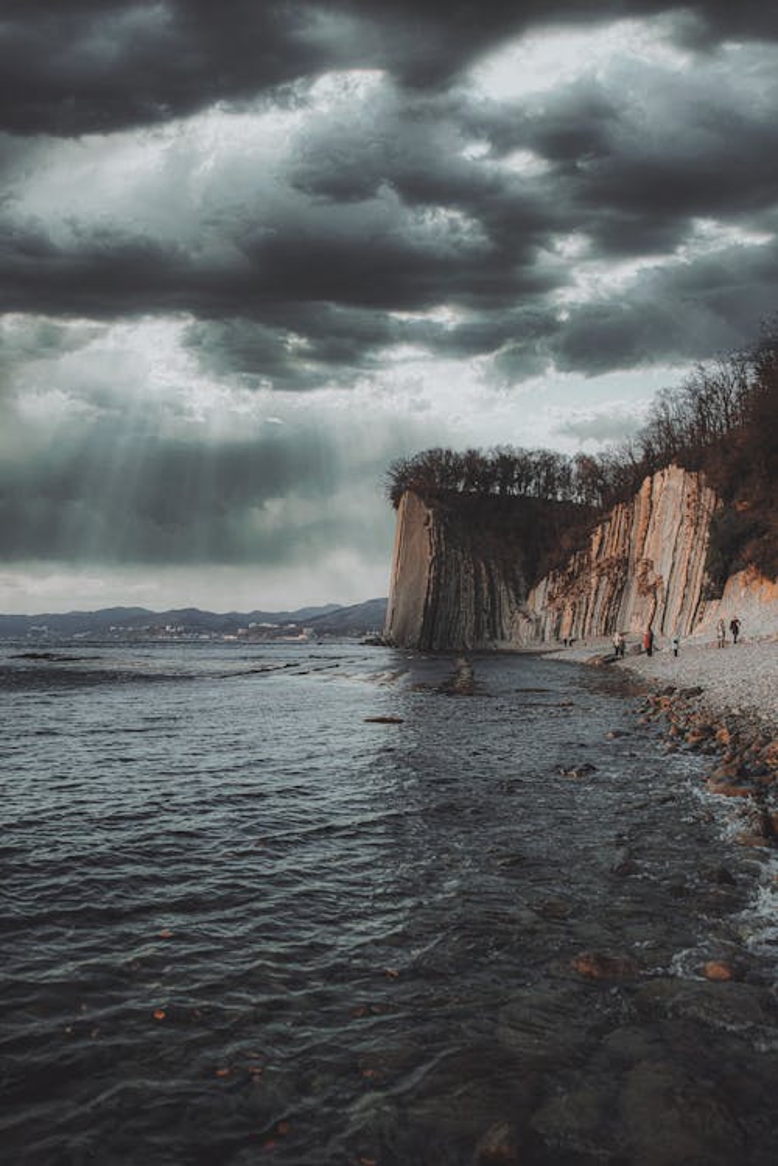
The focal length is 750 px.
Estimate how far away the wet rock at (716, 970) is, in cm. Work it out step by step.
Endpoints: (702, 971), (733, 971)
Physical size ≈ 22.2 cm
Size in the image = 733 − 702 = 31 px
Distance from the camera = focal length × physical size ÷ size in the image = 750 × 22.2 ÷ 31 = 537.1 cm
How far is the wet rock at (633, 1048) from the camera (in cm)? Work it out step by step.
Endpoints: (604, 1045), (655, 1045)
Physical size ≈ 30.8 cm
Size in the image = 655 − 604 = 51 px
Distance from the camera = focal length × physical size ÷ size in the image = 750 × 30.8 ÷ 51 = 452.9 cm
